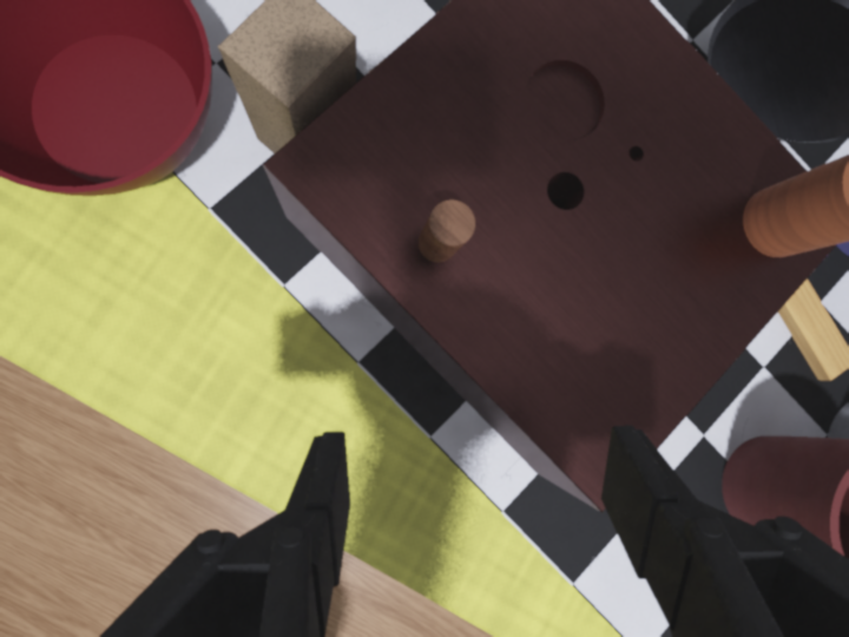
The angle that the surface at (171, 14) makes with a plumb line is 19°.
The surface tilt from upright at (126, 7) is 23°.
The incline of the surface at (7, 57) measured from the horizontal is 67°.
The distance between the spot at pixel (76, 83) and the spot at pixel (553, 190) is 22 centimeters.
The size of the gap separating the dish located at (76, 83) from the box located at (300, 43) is 1 centimeter.
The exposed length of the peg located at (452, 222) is 3 centimeters.
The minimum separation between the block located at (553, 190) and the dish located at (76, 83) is 4 centimeters.
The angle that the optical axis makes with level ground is 81°.
